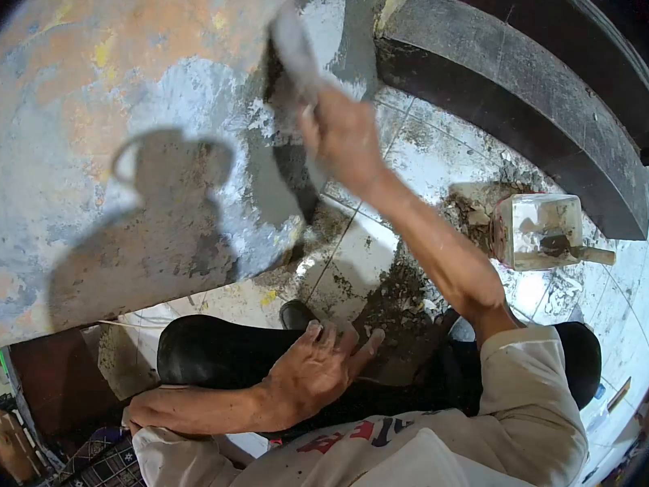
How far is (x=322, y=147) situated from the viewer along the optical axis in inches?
9.36

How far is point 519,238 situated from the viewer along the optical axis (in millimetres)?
482

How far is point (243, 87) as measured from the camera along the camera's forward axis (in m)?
0.213

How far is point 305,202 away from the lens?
63.7cm

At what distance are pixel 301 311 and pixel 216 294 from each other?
0.295 meters

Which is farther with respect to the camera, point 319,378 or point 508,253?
point 508,253

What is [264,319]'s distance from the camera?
0.689 metres

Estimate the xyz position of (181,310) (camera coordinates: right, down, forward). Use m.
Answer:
(-0.516, 0.239, 0.774)

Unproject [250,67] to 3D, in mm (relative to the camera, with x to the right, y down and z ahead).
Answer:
(-74, -181, 202)

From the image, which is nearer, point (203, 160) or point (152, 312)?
point (203, 160)

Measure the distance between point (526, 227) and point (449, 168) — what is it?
26.9 cm

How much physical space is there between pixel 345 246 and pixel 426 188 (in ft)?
0.827

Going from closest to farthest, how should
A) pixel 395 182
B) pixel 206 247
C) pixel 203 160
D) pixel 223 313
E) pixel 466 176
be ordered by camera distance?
pixel 203 160, pixel 395 182, pixel 206 247, pixel 466 176, pixel 223 313

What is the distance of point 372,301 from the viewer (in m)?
0.622

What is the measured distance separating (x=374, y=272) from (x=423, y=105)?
0.469 meters

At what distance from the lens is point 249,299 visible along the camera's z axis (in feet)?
2.286

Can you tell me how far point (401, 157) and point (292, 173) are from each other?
302 millimetres

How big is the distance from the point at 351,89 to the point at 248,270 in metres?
0.432

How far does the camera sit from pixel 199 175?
0.229 m

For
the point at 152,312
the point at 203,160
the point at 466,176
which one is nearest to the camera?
the point at 203,160

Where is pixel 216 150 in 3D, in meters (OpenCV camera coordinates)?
(-0.113, -0.100, 0.235)

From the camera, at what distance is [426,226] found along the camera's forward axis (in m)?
0.272

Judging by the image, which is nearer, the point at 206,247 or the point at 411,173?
the point at 206,247
